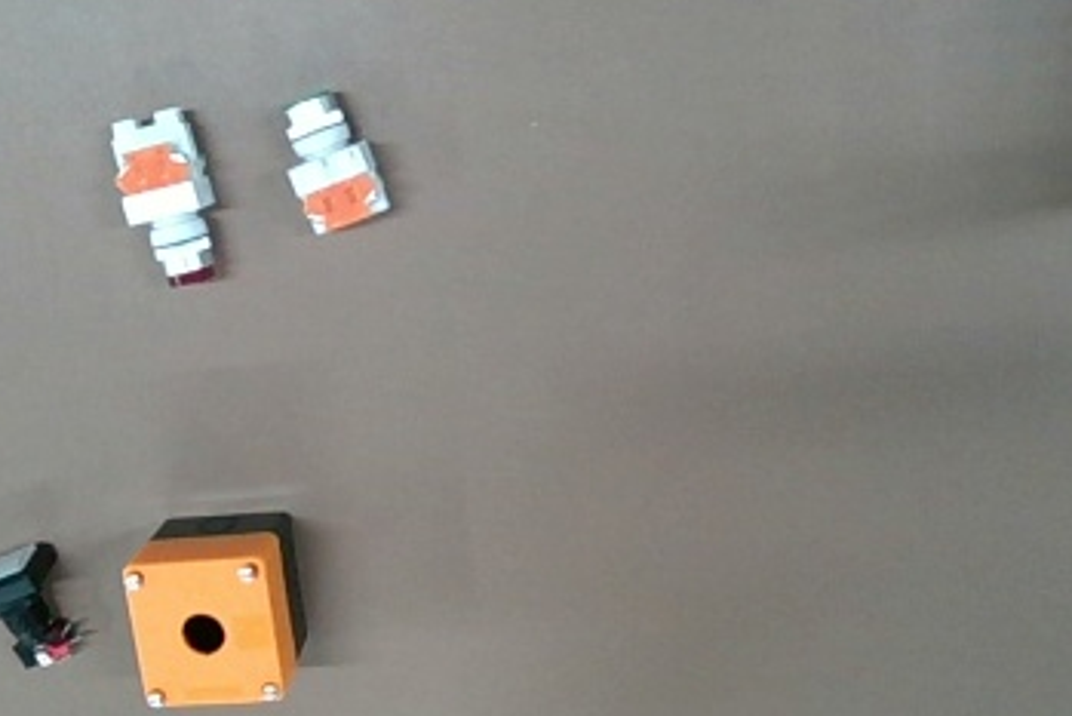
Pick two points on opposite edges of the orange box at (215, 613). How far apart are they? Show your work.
Actual span ≈ 9.6 cm
Opposite edges: (203, 516), (226, 702)
Span in the image = √((226 - 203)² + (702 - 516)²) = 187 px
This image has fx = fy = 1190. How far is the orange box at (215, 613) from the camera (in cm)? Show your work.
Distance = focal length · actual span / span in the image = 1190 · 9.6 / 187 = 61.1 cm
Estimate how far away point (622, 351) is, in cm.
59.9
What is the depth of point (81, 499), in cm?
64.2
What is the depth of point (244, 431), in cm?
62.5
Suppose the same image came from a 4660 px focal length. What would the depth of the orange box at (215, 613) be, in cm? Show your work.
Distance = focal length · actual span / span in the image = 4660 · 9.6 / 187 = 239.2 cm
